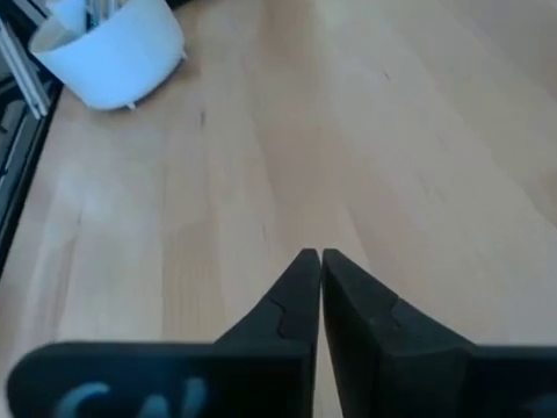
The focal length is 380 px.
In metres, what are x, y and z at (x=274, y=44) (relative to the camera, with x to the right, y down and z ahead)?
(-0.004, -0.171, 0.394)

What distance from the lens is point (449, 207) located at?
218 mm

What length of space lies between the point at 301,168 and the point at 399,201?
0.080m

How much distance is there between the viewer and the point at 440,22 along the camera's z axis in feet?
1.015

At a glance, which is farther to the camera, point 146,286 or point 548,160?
point 146,286

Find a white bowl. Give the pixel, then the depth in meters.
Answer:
(114, 55), 0.378 meters

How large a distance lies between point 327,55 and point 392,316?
0.324 metres

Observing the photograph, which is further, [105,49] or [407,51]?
[105,49]

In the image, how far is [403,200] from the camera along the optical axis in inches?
9.19

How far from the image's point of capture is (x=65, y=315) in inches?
11.74

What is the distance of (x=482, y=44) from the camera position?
278mm

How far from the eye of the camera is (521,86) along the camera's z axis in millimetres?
244

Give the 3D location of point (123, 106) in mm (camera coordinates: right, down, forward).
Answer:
(-175, -116, 429)

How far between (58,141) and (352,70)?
371 mm

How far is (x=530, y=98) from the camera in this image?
23.6 centimetres

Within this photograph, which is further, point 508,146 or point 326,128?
point 326,128

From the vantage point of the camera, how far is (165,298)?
0.873 feet

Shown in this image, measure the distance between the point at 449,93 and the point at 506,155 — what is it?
67 millimetres
